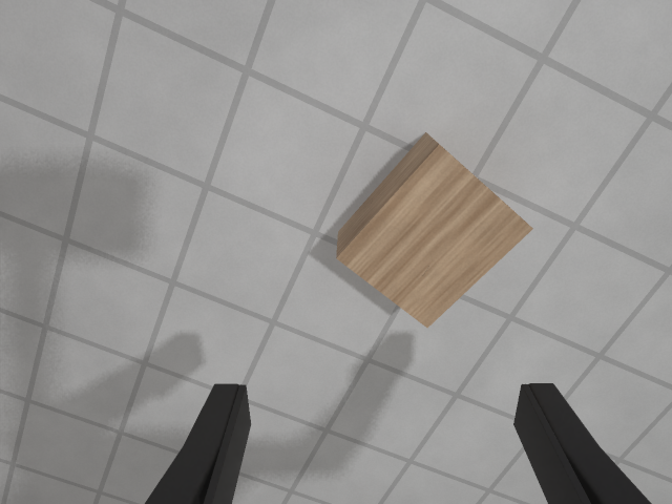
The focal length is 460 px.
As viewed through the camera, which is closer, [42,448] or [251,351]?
[251,351]

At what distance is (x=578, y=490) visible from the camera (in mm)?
100

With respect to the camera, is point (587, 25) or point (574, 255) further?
point (574, 255)

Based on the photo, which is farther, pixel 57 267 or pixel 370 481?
pixel 370 481

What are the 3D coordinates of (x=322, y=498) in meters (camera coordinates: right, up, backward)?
(-0.007, -0.137, -0.255)

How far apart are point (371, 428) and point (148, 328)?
12.1 centimetres

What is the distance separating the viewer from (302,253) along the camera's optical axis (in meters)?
0.20

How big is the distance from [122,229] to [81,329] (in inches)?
2.28

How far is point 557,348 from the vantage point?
0.700ft

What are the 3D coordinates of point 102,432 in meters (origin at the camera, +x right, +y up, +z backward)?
(-0.123, -0.095, -0.241)

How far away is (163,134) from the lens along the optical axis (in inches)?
7.11

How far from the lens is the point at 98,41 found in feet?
0.55

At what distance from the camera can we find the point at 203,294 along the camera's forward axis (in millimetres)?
208

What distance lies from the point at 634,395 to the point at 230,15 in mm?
246

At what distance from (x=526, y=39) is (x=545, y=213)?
0.222ft

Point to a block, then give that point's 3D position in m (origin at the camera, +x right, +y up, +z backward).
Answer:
(428,232), at (0.033, 0.007, -0.163)

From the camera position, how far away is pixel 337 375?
8.77 inches

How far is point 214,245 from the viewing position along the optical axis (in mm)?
198
